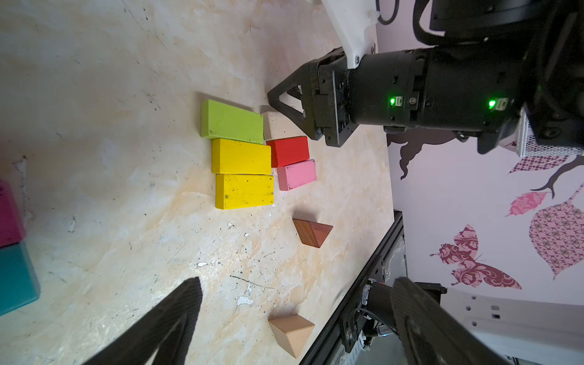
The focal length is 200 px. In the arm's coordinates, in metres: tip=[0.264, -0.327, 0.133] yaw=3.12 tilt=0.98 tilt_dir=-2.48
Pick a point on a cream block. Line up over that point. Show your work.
Cream block: pixel (277, 126)
Where the gripper would land: (188, 247)
Offset right in the image ≈ 0.093 m
Offset up in the image ≈ 0.116 m
Image right, in the arm's axes = (cos(yaw), sin(yaw)) = (cos(3.12), sin(3.12)) = (-1.000, 0.022)
Image up, in the arm's axes = (-sin(yaw), cos(yaw)) = (-0.022, -1.000)
Move = offset right × image right + offset up × image up = 0.093 × (-1.000, 0.022) + 0.116 × (-0.022, -1.000) = (-0.096, -0.114) m
Goal = tip + move = (0.264, -0.327) + (-0.096, -0.114) = (0.168, -0.441) m
Distance to move = √((-0.096)² + (-0.114)²) = 0.149 m
Lined up before moving (within 0.02 m)? 0.149 ≥ 0.02, so no
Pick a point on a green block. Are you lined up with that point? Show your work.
Green block: pixel (231, 122)
Where the gripper would land: (188, 247)
Offset right in the image ≈ 0.028 m
Offset up in the image ≈ 0.104 m
Image right, in the arm's axes = (cos(yaw), sin(yaw)) = (cos(3.12), sin(3.12)) = (-1.000, 0.022)
Image up, in the arm's axes = (-sin(yaw), cos(yaw)) = (-0.022, -1.000)
Move = offset right × image right + offset up × image up = 0.028 × (-1.000, 0.022) + 0.104 × (-0.022, -1.000) = (-0.030, -0.103) m
Goal = tip + move = (0.264, -0.327) + (-0.030, -0.103) = (0.234, -0.430) m
Distance to move = √((-0.030)² + (-0.103)²) = 0.107 m
Lined up (within 0.02 m)? 0.107 ≥ 0.02, so no
